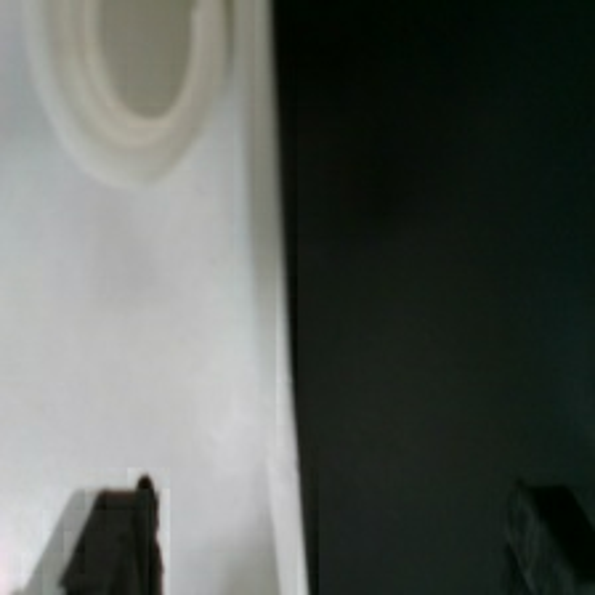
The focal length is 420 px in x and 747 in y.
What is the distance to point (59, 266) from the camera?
0.110 meters

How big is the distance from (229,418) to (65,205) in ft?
0.178

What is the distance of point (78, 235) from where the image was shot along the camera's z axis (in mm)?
109

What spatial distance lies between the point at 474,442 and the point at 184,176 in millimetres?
102

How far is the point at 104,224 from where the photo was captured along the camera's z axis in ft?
0.359

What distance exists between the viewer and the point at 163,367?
4.68 inches

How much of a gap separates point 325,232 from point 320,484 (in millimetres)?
46

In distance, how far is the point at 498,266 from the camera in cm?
12.7

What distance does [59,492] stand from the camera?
0.123m

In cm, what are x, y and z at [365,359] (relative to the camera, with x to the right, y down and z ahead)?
(1.9, 1.1, 12.7)

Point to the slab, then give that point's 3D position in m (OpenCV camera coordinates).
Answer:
(134, 293), at (-0.045, 0.000, 0.114)

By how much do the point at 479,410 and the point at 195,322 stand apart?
91mm

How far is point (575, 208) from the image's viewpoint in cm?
12.6

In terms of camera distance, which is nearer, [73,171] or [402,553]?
[73,171]

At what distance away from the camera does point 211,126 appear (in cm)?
10.8

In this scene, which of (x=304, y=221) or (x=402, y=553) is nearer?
(x=304, y=221)

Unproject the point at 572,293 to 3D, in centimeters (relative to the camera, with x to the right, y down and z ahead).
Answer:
(8.5, 0.0, 13.2)
